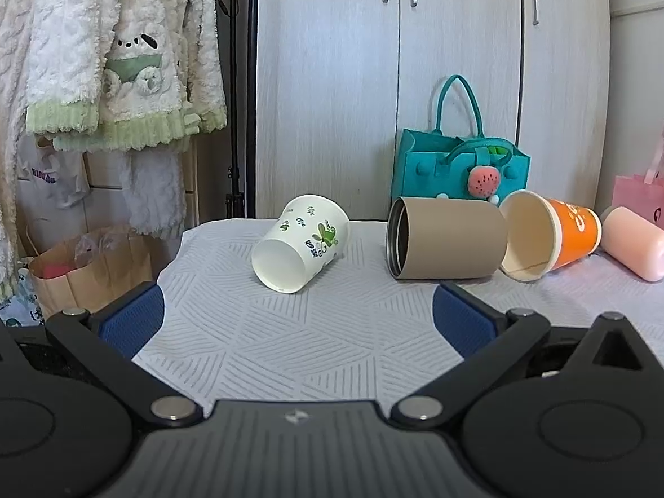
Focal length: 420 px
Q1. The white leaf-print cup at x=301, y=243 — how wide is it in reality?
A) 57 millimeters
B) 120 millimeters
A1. A) 57 millimeters

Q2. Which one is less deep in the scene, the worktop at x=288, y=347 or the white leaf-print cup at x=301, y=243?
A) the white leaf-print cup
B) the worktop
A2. B) the worktop

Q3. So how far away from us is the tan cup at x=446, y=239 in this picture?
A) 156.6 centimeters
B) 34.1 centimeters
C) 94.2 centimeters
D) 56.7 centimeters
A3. B) 34.1 centimeters

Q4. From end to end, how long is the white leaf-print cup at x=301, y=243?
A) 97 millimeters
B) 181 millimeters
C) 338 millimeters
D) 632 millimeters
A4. A) 97 millimeters

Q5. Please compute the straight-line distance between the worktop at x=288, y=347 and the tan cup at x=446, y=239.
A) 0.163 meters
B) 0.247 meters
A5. A) 0.163 meters

